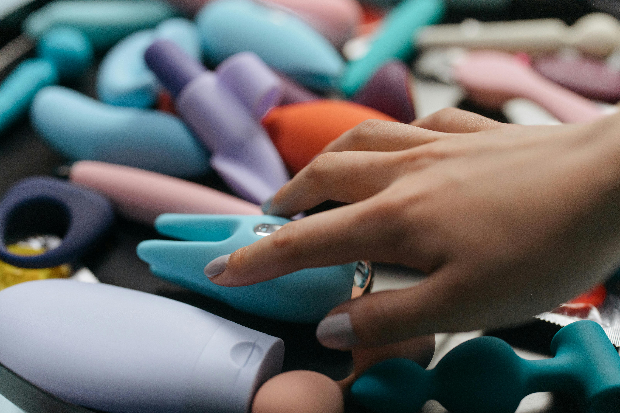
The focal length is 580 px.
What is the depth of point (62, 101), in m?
0.33
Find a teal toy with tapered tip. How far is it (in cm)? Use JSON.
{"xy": [256, 297], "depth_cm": 24.0}
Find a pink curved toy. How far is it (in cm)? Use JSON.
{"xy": [155, 192], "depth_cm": 28.9}
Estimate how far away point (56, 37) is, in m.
0.39
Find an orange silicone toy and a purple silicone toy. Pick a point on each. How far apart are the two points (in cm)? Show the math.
Orange silicone toy: pixel (313, 127), depth ≈ 31.1 cm
Purple silicone toy: pixel (226, 114), depth ≈ 31.1 cm
Gap across the image ≈ 4.7 cm
Depth gap = 31.1 - 31.1 = 0.0 cm
Total distance = sqrt(gap across the image^2 + depth gap^2) = sqrt(4.7^2 + 0.0^2) = 4.7 cm
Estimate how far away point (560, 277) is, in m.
0.19
